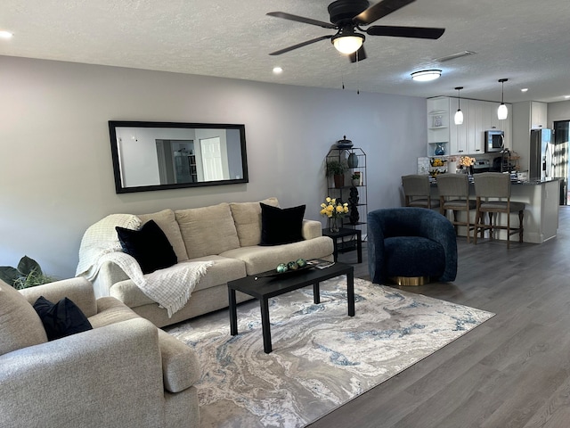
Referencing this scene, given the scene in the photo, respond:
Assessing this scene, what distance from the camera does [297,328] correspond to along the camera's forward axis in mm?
3268

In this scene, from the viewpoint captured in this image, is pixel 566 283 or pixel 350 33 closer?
pixel 350 33

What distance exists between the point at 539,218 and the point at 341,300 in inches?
144

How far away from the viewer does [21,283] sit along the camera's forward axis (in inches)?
128

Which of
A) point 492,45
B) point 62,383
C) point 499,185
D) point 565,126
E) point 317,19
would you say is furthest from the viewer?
point 565,126

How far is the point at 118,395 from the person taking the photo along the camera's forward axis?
1.76m

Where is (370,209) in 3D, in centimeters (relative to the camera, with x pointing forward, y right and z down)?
(654, 142, -8)

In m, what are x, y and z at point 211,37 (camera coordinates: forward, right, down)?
(3.17, -0.60, -1.43)

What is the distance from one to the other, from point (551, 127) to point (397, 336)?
8.88m

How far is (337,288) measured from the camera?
167 inches

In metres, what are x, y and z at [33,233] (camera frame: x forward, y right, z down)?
(3.60, -2.31, 0.18)

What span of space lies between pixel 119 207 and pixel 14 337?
8.24 ft

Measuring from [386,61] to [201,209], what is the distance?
2628 mm

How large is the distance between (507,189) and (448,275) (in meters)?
2.13

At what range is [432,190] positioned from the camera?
695 centimetres

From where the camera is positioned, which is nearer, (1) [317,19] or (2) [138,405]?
(2) [138,405]

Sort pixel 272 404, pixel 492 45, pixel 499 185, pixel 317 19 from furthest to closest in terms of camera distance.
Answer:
pixel 499 185 > pixel 492 45 > pixel 317 19 > pixel 272 404

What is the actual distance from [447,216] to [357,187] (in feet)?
5.55

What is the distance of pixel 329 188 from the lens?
19.5 feet

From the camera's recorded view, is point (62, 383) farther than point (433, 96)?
No

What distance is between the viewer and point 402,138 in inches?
275

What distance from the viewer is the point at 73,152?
377cm

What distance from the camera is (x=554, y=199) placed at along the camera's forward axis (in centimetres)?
596
